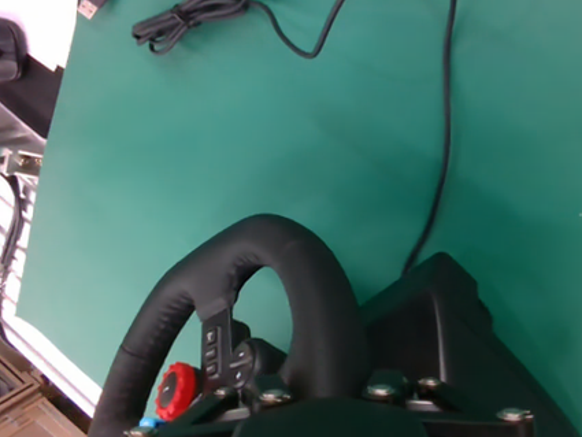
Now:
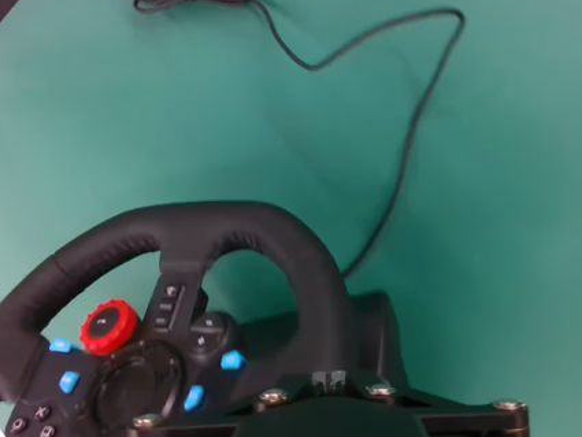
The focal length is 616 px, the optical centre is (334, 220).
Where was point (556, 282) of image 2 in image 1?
out of view
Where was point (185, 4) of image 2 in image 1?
[194, 31]
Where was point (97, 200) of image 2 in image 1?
[187, 246]
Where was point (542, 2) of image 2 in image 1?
out of view
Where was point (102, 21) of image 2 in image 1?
[133, 73]
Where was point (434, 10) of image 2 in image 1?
out of view
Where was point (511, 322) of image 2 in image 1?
out of view
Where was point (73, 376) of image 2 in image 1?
out of view
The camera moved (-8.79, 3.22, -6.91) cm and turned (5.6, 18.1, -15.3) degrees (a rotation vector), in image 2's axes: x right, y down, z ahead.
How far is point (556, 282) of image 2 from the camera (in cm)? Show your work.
In image 1: out of view, so can't triangulate
Depth by eye ~ 45.4 cm
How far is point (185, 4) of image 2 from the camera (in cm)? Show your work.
In image 1: (194, 31)
Lens distortion: small
With the camera's turn undone = (194, 31) rotated by (-5.6, -18.1, 15.3) degrees = (31, 17)
Disparity in x = 31 - 185 = -154 px
Pixels from centre = 31 - 334 = -303 px
Depth = (focal length * move right - pixels from centre * move ahead) / disparity = (616 * (-8.79) - (-303) * (-6.91)) / (-154) = (-5414.64 - 2093.73) / (-154) = -7508.37 / (-154) = 48.8 cm
